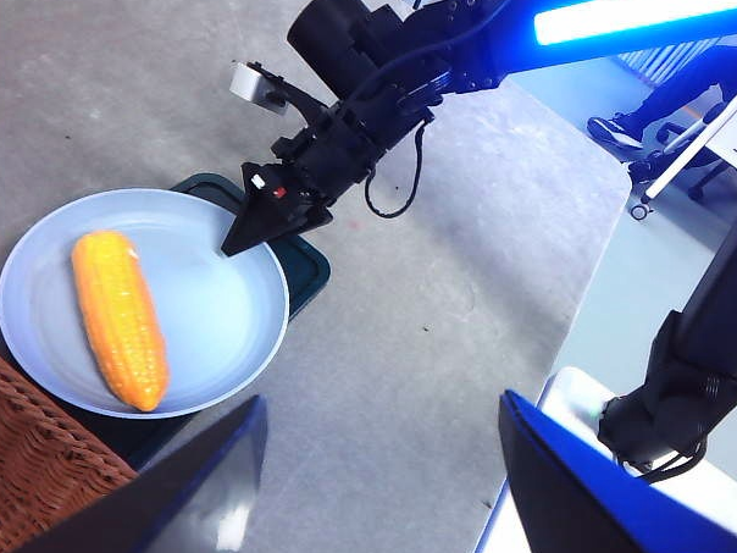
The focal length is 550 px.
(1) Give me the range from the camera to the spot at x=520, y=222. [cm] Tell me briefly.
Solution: Depth: 70.4 cm.
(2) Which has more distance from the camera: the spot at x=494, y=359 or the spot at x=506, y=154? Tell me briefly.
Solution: The spot at x=506, y=154, it's more distant.
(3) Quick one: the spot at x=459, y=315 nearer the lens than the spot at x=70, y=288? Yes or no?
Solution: no
